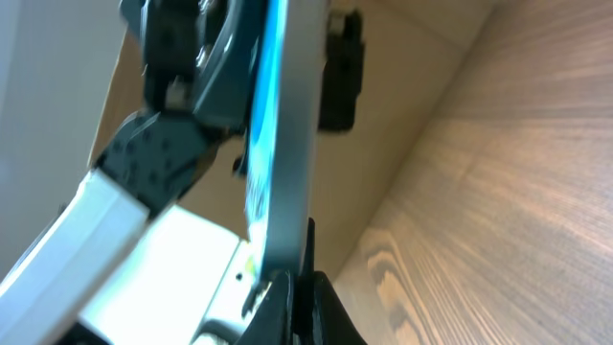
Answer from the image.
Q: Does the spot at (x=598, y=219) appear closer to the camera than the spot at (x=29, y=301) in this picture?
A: No.
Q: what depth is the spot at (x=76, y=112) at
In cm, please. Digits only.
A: 225.7
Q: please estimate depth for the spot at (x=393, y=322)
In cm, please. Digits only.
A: 53.5
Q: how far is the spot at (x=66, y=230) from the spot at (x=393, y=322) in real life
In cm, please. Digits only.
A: 50.2
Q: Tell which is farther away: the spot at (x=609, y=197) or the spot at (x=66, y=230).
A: spot at (x=609, y=197)
